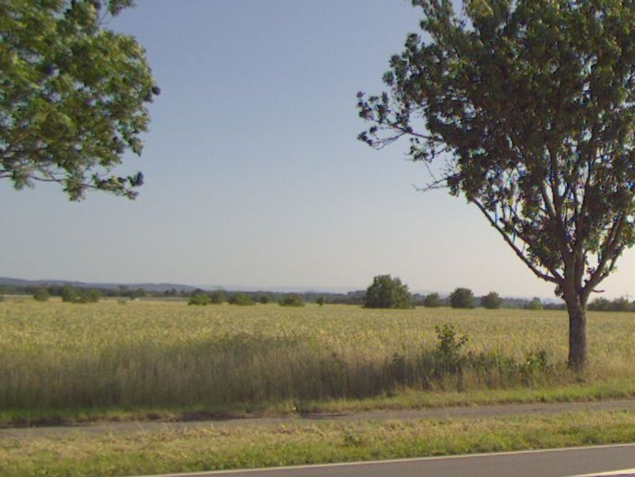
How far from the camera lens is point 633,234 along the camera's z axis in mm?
22151

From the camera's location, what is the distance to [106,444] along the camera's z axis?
10.7 meters

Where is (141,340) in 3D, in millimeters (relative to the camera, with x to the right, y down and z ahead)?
(-4242, 2427, 22605)

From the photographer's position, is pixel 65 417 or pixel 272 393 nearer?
pixel 65 417

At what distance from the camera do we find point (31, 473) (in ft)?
28.7

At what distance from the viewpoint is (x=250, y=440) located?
10.6 meters

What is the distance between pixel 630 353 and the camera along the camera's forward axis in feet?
83.4

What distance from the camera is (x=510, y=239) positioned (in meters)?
21.8

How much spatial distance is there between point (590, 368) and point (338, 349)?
6622 mm

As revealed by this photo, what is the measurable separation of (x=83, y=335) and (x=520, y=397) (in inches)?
437

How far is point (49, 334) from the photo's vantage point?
22.2m

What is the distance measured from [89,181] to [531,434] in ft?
33.9

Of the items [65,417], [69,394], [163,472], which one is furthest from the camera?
[69,394]

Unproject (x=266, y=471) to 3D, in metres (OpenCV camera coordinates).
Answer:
(-0.48, 2.16, 8.56)

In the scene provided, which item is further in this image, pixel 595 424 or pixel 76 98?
pixel 76 98

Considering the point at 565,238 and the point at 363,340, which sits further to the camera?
the point at 363,340

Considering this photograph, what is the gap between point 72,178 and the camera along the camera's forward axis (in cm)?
1992

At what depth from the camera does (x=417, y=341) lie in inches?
861

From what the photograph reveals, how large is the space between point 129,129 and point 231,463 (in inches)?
378

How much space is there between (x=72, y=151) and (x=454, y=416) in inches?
426

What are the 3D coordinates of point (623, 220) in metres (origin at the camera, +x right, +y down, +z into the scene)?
(7.95, -0.52, 22.13)

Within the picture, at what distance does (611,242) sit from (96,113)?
41.6 feet

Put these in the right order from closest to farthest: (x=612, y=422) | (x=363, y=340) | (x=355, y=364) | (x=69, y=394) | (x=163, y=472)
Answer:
(x=163, y=472)
(x=612, y=422)
(x=69, y=394)
(x=355, y=364)
(x=363, y=340)
